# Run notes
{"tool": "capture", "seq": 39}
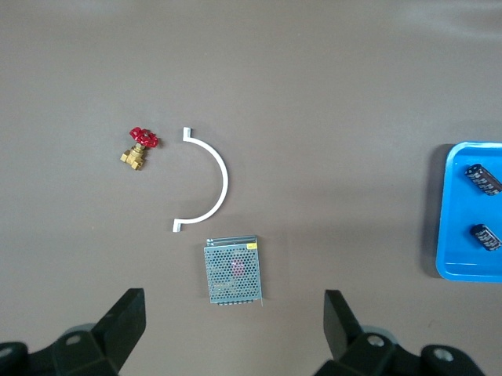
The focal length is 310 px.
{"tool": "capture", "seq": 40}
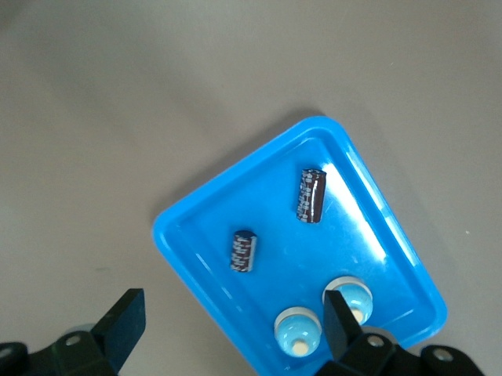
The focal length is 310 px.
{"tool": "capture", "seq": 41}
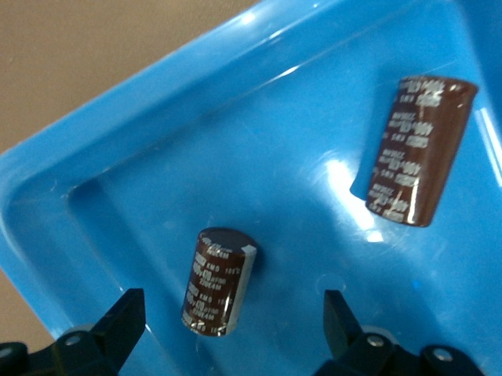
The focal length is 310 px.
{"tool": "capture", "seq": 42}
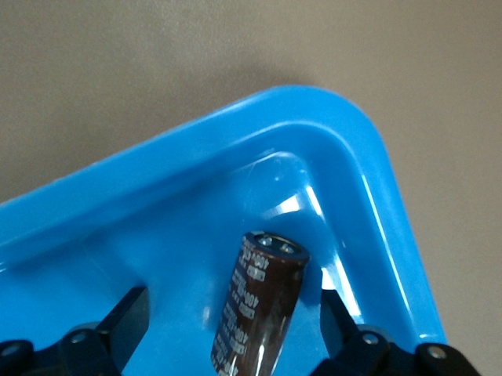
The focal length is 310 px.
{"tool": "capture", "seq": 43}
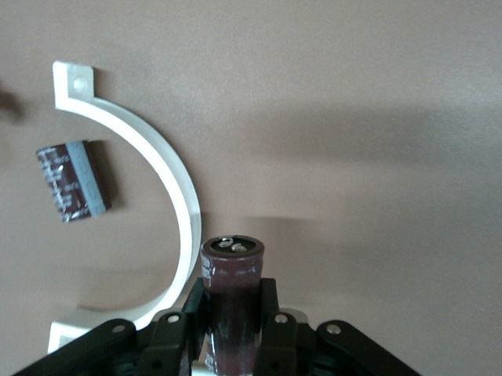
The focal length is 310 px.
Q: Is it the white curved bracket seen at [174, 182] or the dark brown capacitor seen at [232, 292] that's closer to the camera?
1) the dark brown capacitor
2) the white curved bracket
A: 1)
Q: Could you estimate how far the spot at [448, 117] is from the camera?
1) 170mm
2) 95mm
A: 1)
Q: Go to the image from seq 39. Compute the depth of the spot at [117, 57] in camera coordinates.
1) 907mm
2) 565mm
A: 2)
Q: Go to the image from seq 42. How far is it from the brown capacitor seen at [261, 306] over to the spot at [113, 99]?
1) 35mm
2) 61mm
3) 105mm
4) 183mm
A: 3)
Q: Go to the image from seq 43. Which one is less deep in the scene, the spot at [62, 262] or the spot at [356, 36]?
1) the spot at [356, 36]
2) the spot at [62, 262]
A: 1)
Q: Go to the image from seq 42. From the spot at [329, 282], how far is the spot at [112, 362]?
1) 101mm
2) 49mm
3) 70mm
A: 1)
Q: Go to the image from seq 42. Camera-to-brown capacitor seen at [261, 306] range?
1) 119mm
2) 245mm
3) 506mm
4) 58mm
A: 1)
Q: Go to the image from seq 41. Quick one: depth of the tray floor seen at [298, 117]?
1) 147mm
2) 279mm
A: 1)
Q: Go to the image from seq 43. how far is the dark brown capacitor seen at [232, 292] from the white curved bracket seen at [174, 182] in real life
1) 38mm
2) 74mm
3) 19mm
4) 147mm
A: 2)
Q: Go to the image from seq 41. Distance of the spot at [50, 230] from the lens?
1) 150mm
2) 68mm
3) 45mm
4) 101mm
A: 1)
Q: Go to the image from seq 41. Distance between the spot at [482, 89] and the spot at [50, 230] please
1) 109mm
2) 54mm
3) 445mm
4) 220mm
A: 4)
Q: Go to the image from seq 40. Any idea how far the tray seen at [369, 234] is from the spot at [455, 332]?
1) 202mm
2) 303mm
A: 1)
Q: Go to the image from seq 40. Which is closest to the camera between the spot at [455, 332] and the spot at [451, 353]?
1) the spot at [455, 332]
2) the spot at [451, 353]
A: 2)
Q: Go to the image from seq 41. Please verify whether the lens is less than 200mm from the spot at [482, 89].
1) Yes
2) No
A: 1)
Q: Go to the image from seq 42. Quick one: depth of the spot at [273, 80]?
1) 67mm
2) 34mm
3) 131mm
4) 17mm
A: 3)
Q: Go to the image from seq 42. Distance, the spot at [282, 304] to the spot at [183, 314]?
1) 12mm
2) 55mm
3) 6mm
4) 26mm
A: 2)
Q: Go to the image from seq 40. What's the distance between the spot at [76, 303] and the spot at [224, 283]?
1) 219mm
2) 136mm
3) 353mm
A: 1)
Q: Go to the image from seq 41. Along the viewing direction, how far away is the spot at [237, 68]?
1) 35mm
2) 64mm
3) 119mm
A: 3)
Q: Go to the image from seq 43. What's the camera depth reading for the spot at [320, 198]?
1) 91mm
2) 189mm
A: 2)
